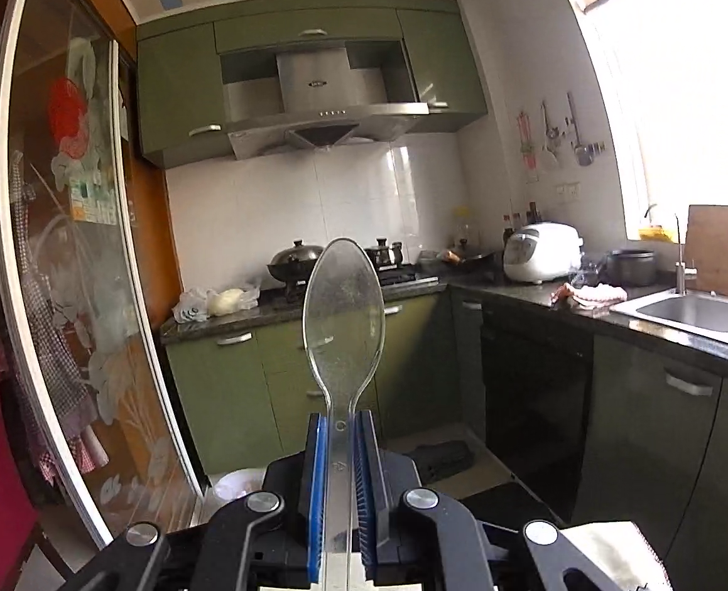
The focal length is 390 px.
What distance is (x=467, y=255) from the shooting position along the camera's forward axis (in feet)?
6.01

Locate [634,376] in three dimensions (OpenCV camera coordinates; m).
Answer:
(0.632, 0.167, 0.725)

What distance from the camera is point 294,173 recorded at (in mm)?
2048

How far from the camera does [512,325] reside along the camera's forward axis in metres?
1.23

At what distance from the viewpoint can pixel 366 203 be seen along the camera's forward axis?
7.060 feet

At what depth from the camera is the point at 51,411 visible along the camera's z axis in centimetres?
60.7

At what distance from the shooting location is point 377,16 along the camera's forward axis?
1.65 m

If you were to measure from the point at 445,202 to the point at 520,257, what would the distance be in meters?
0.98

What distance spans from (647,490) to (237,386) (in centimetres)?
153.3

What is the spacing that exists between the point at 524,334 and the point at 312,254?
99.3 cm

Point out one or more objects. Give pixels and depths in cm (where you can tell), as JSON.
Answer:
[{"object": "glass sliding door", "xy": [80, 295]}, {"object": "rice cooker", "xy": [542, 251], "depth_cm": 130.7}]

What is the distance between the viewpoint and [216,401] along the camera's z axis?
154.6cm

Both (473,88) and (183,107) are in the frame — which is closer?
(183,107)

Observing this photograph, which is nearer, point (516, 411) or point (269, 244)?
point (516, 411)

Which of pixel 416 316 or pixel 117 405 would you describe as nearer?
pixel 117 405

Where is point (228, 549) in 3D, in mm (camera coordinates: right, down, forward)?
(-25, 47, 58)

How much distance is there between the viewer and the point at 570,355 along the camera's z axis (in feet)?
3.16

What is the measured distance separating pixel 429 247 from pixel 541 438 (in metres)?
1.36
